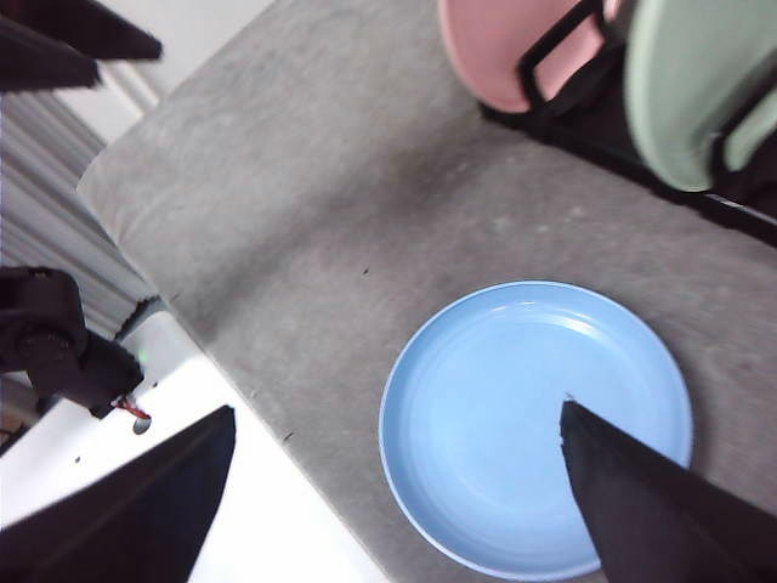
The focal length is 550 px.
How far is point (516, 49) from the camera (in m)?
0.48
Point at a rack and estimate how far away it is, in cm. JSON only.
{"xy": [729, 201], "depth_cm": 39.0}
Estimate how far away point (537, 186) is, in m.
0.48
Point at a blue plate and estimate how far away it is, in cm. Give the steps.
Location: (486, 425)
Edge pixels: (427, 540), (630, 311)
Span in pixels = √((630 - 427)² + (540 - 311)²) = 306 px
Physical span ≈ 20.0 cm
Distance = focal length × physical span / span in pixels = 550 × 20.0 / 306 = 35.9 cm
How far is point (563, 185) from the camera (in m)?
0.47
